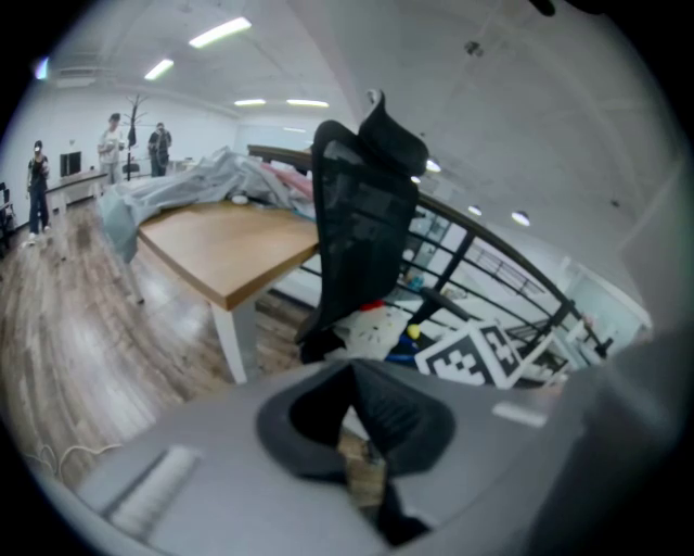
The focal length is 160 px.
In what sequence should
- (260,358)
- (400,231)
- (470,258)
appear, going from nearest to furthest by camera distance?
(400,231), (260,358), (470,258)

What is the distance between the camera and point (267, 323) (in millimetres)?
992

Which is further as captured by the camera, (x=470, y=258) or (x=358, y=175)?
(x=470, y=258)

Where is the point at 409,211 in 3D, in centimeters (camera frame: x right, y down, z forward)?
(23.3, -26.3, 58.4)

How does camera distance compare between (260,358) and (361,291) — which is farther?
(260,358)

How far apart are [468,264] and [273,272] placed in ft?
3.76

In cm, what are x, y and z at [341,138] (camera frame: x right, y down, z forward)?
(-1.7, -28.4, 26.9)

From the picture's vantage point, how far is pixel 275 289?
3.926 ft

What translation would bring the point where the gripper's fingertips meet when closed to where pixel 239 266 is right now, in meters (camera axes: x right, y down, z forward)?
(-0.157, -0.070, 0.086)

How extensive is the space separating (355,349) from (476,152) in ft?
16.22

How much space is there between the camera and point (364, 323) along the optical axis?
20.24 inches

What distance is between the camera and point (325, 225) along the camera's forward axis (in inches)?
12.68

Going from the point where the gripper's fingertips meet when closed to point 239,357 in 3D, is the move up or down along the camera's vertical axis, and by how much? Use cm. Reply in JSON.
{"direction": "down", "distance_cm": 9.5}

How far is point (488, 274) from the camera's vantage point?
36.69 inches

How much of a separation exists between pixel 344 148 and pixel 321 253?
9.02 inches

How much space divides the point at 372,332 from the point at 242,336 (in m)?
0.35

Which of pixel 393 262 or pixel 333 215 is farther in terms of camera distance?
pixel 393 262

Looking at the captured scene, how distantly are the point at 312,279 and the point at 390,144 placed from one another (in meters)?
1.10

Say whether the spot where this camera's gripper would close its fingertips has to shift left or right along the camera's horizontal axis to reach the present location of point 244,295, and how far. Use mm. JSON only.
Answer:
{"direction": "left", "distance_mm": 137}

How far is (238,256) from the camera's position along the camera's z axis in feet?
0.70

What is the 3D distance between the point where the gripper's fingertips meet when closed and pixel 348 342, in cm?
42.1

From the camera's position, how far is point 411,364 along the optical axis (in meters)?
0.52

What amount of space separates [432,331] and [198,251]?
1.47 m

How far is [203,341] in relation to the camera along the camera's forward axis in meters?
0.69

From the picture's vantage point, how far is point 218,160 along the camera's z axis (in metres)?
0.36

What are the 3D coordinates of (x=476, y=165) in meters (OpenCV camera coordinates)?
(3.277, -2.920, 3.047)

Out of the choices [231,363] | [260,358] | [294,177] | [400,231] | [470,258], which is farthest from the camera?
[470,258]
